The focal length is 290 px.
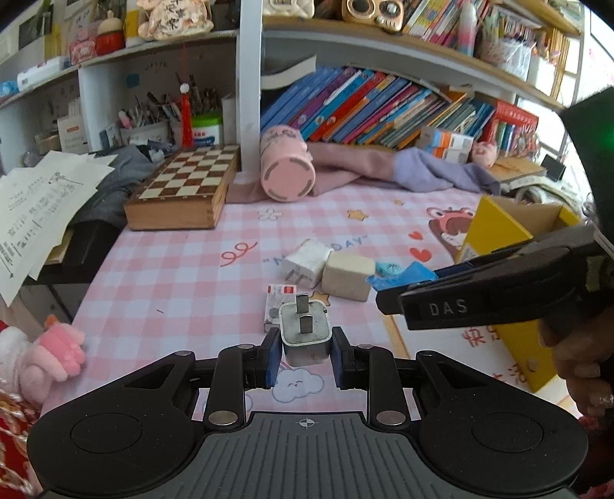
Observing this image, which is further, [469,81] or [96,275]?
[469,81]

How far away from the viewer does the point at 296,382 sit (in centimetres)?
23.8

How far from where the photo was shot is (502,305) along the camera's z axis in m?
0.09

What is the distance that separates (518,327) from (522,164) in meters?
0.61

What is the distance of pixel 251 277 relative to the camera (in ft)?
1.10

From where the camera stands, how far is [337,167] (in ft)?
1.78

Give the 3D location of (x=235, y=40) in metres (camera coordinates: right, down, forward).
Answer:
(-0.184, -0.565, 0.538)

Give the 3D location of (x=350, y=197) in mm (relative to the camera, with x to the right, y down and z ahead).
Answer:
(77, -126, 515)

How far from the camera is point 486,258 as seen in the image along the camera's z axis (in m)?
0.18

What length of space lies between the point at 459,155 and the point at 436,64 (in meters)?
0.32

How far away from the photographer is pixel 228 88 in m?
0.68

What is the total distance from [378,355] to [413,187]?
537 mm

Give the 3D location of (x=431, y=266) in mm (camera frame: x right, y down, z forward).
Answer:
(172, 1, 377)

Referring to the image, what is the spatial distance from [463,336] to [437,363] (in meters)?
0.24

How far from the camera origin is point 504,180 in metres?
0.59

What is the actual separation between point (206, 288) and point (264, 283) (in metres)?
0.07

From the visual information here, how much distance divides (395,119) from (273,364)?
689mm

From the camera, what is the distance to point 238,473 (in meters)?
0.04

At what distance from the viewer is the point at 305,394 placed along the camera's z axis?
22.9cm

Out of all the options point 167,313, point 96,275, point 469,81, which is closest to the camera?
point 167,313

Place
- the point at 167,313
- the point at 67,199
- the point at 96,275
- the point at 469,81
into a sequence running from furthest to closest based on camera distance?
the point at 469,81 → the point at 67,199 → the point at 96,275 → the point at 167,313

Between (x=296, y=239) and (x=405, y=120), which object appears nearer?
(x=296, y=239)

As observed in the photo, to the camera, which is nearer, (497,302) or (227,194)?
(497,302)
